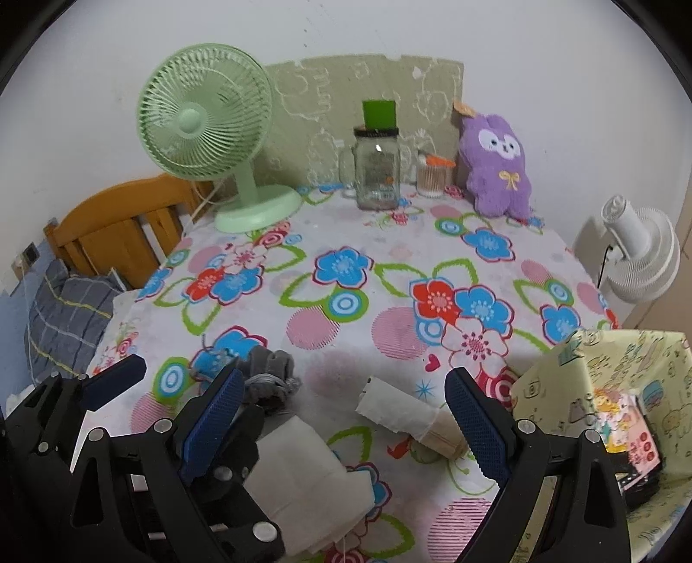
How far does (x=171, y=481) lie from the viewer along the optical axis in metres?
0.045

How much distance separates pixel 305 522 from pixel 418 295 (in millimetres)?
239

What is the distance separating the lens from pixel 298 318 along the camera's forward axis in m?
0.271

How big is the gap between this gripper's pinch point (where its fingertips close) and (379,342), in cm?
11.8

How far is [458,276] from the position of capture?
0.300m

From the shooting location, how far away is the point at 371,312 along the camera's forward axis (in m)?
0.270

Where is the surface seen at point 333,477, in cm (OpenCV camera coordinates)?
(-0.6, 11.4, 14.1)

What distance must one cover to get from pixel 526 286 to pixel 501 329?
0.300ft

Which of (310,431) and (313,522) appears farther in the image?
(310,431)

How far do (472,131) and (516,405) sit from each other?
0.452 meters

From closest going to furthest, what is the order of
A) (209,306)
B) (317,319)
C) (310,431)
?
(310,431) → (317,319) → (209,306)

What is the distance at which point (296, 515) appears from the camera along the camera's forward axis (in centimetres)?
12.1

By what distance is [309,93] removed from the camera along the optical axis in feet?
1.317

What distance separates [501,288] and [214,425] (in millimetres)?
312

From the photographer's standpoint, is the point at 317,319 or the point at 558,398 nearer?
the point at 558,398

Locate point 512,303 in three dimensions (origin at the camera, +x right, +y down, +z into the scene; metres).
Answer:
(0.192, 0.008, 0.261)

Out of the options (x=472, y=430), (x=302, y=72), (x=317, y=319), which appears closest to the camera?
(x=472, y=430)

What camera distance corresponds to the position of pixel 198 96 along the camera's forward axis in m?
0.224

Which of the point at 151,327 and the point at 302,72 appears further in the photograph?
the point at 302,72

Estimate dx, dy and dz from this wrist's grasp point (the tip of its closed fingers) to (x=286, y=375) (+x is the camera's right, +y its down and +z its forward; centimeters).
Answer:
(-4.8, 2.7, 7.6)

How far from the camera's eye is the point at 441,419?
17.0cm

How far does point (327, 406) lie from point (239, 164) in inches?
13.33

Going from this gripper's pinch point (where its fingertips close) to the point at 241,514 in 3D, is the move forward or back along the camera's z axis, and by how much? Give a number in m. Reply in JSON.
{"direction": "back", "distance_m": 0.071}

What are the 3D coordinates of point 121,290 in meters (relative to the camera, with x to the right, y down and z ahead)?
(-0.754, -0.021, 0.670)

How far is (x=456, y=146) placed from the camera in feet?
1.488

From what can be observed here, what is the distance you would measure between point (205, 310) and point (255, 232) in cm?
17.4

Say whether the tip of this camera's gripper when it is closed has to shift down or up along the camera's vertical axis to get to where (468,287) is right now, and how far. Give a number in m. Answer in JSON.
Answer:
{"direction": "up", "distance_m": 0.047}
